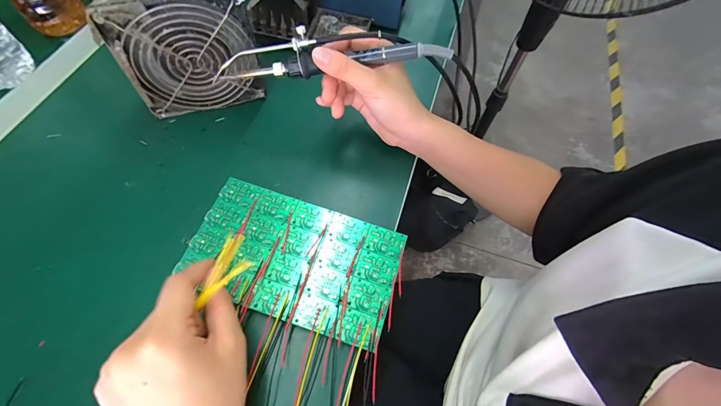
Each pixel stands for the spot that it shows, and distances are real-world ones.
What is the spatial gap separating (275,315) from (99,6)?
0.274 metres

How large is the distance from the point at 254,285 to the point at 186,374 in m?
0.096

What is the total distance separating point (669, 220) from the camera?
0.687 feet

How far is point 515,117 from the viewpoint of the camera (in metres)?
1.404

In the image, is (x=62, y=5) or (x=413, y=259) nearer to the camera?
(x=62, y=5)

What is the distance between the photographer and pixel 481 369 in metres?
0.358

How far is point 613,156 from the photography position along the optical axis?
1375 mm

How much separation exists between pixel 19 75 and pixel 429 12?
0.522 meters

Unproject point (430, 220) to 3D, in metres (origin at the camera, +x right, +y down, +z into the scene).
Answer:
(0.216, 0.053, 1.031)

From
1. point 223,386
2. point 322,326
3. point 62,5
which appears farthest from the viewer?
point 62,5

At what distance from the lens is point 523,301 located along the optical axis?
342 millimetres

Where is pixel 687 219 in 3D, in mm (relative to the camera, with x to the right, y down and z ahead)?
(196, 10, 201)

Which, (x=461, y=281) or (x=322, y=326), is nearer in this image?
(x=322, y=326)

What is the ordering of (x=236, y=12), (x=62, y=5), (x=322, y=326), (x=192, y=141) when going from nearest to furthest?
(x=322, y=326) < (x=236, y=12) < (x=192, y=141) < (x=62, y=5)

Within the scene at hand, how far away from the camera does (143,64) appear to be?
30.2 cm

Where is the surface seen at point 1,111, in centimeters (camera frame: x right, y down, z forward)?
(-37.1, -9.5, 34.7)

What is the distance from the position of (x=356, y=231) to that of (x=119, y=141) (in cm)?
26.2

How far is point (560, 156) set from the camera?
1383 millimetres

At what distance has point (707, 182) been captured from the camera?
20.5 cm

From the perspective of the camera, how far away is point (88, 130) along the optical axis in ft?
1.128

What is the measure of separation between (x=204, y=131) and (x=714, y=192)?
0.415 meters

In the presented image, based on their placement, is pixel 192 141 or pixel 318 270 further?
pixel 192 141

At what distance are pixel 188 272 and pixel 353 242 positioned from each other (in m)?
0.132
